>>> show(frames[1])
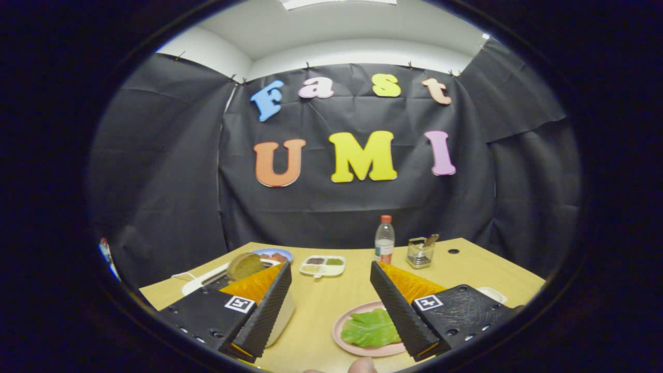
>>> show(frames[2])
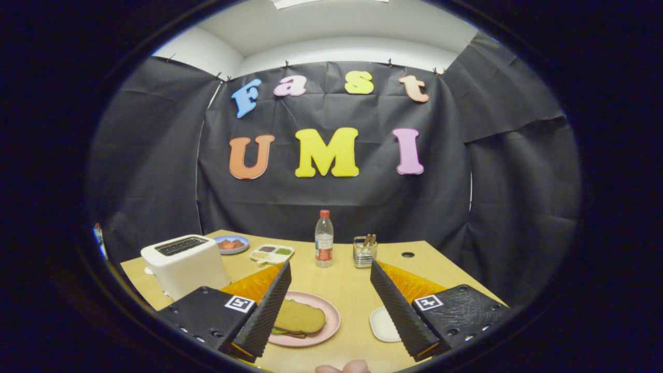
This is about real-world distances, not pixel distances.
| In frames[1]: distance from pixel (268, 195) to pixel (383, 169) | 669 millimeters |
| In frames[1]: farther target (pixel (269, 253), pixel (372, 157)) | Pixel (372, 157) |
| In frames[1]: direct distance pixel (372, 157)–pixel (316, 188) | 363 millimeters |
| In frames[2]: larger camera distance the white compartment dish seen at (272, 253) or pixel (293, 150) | Pixel (293, 150) |
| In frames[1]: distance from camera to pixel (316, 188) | 906 millimeters |
